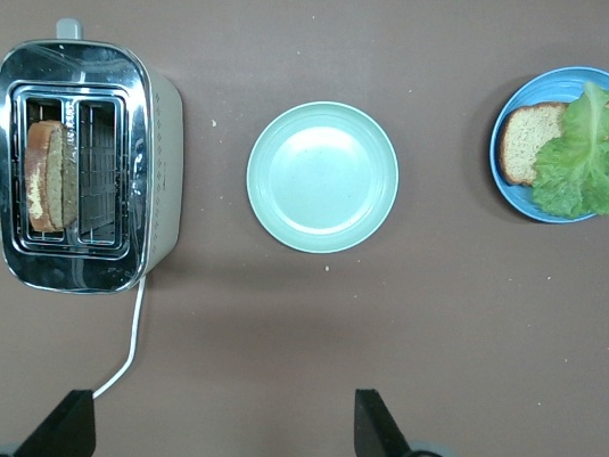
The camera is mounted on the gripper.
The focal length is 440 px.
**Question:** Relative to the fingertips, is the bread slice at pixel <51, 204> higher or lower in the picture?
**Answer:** higher

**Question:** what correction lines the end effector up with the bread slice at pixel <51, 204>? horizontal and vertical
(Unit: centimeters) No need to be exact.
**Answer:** left: 18cm, up: 7cm

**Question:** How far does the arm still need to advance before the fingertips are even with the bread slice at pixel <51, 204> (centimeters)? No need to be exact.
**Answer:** 25cm

